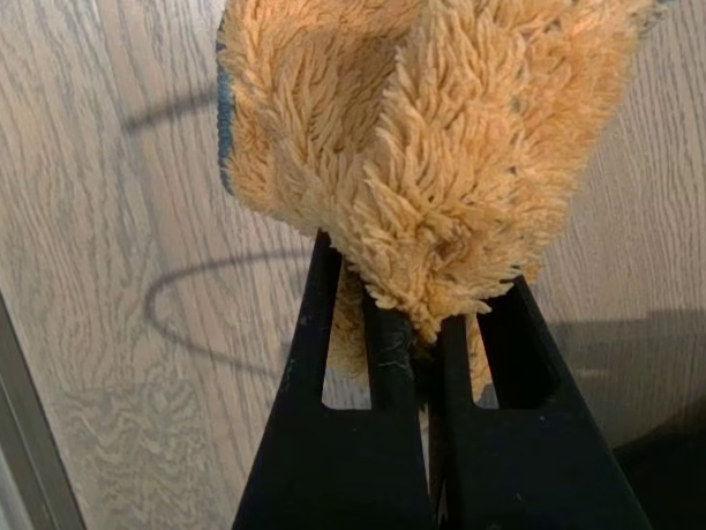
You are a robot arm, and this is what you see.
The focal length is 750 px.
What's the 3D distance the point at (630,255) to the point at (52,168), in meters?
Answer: 0.411 meters.
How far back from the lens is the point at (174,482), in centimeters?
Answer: 65.1 centimeters.
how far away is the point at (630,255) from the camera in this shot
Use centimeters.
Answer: 54.7 centimeters.
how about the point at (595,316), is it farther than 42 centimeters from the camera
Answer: Yep.
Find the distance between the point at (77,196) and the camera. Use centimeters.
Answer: 52.2 centimeters.
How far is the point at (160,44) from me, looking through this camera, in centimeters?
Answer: 47.2 centimeters.
